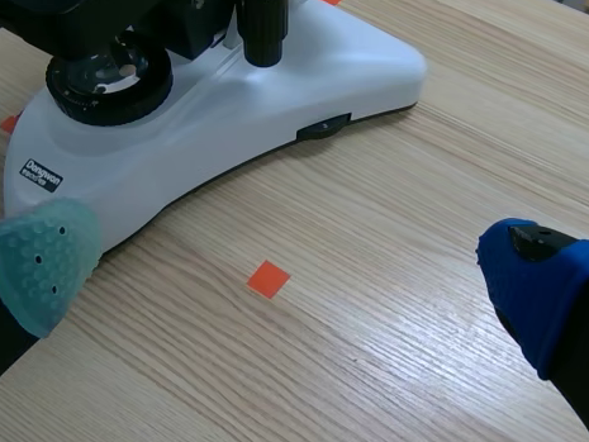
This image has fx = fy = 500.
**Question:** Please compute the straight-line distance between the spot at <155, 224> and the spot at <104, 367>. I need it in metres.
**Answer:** I get 0.09 m.

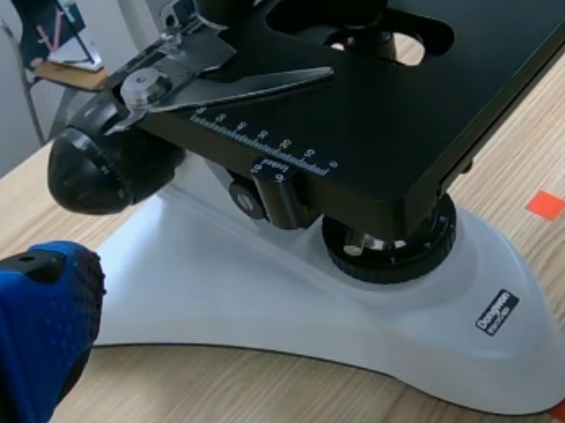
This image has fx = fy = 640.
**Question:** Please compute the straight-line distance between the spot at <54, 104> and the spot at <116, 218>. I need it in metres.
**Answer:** I get 1.07 m.

